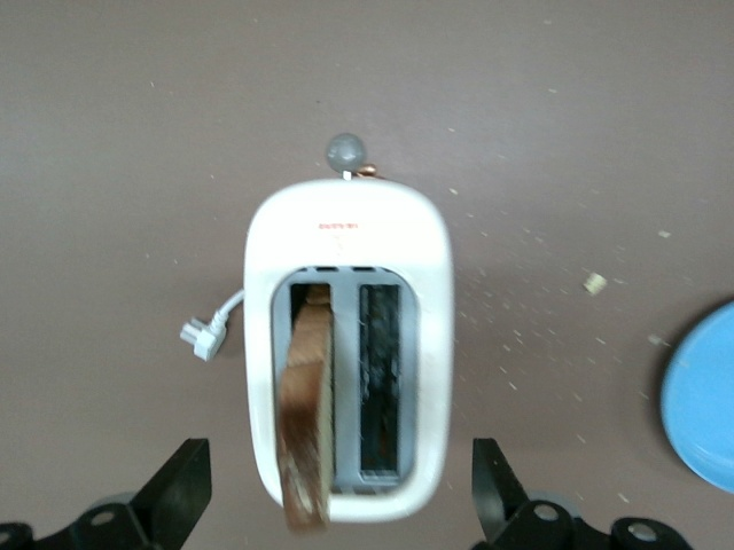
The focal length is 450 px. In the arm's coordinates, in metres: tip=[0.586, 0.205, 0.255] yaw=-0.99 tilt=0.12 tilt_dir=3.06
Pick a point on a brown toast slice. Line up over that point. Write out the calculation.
Brown toast slice: at (306, 424)
Where the gripper would land: (368, 343)
Error right in the image ≈ -0.022 m
Error up in the image ≈ -0.010 m
Image right, in the arm's axes = (cos(yaw), sin(yaw)) = (cos(-0.99), sin(-0.99)) = (0.549, -0.836)
Image up, in the arm's axes = (-sin(yaw), cos(yaw)) = (0.836, 0.549)
Move = error right × image right + error up × image up = -0.022 × (0.549, -0.836) + (-0.010) × (0.836, 0.549) = (-0.020, 0.013) m
Goal = tip + move = (0.586, 0.205) + (-0.020, 0.013) = (0.566, 0.218) m
Distance to move = √((-0.020)² + 0.013²) = 0.024 m
Lined up before the move (within 0.02 m)? 0.024 ≥ 0.02, so no
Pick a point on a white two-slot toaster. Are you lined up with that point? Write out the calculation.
White two-slot toaster: at (348, 343)
Where the gripper would land: (368, 343)
Error right in the image ≈ -0.013 m
Error up in the image ≈ 0.002 m
Image right, in the arm's axes = (cos(yaw), sin(yaw)) = (cos(-0.99), sin(-0.99)) = (0.549, -0.836)
Image up, in the arm's axes = (-sin(yaw), cos(yaw)) = (0.836, 0.549)
Move = error right × image right + error up × image up = -0.013 × (0.549, -0.836) + 0.002 × (0.836, 0.549) = (-0.005, 0.012) m
Goal = tip + move = (0.586, 0.205) + (-0.005, 0.012) = (0.581, 0.217) m
Distance to move = √((-0.005)² + 0.012²) = 0.013 m
Lined up (within 0.02 m)? 0.013 < 0.02, so yes
